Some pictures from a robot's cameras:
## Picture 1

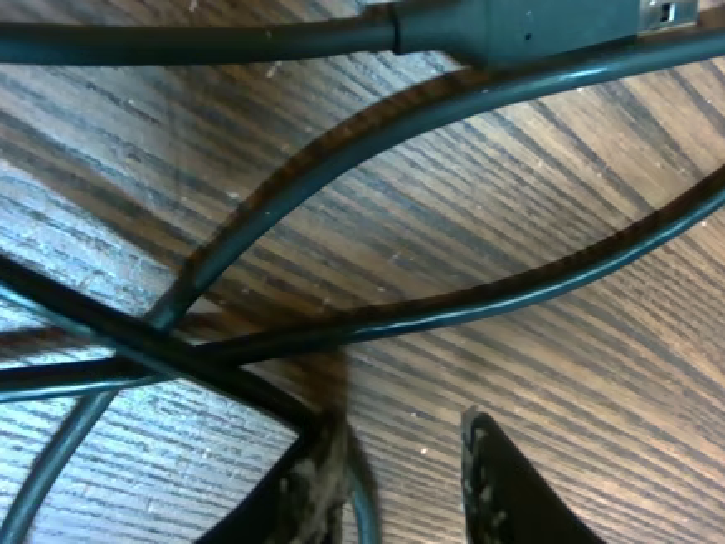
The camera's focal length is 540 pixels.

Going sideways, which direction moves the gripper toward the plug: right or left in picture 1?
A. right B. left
A
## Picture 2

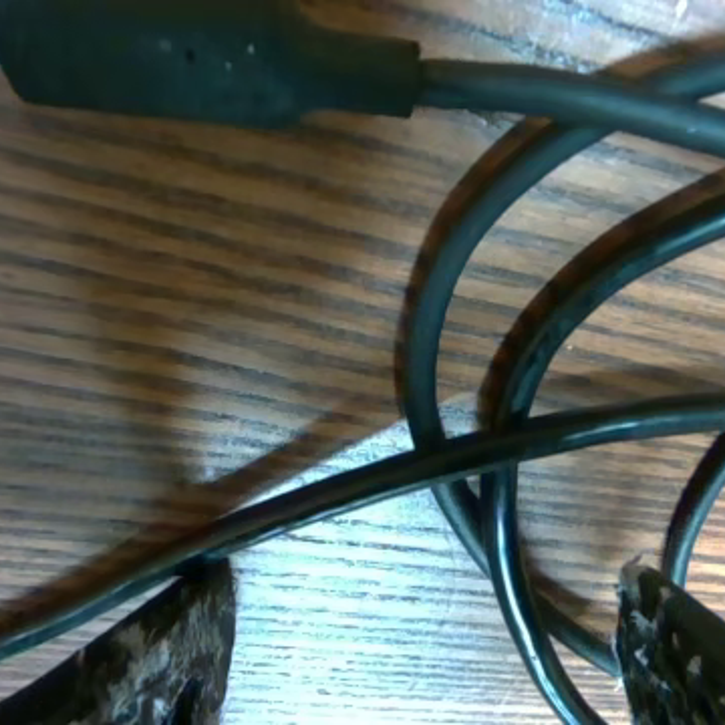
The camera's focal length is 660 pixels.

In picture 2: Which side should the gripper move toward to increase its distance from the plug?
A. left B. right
B
